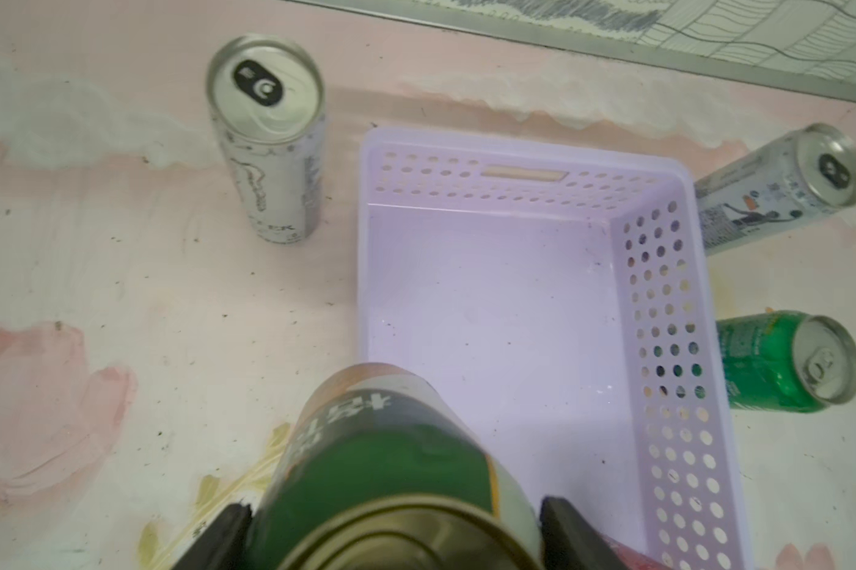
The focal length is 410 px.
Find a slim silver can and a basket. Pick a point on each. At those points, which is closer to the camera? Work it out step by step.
Slim silver can: pixel (266, 90), depth ≈ 19.3 cm
Basket: pixel (534, 295), depth ≈ 35.8 cm
Depths: 19.3 < 35.8
Closer: slim silver can
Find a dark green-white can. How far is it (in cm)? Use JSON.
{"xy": [791, 359], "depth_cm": 26.2}
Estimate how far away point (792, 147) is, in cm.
25.6
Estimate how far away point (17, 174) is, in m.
0.297
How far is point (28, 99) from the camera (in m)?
0.309
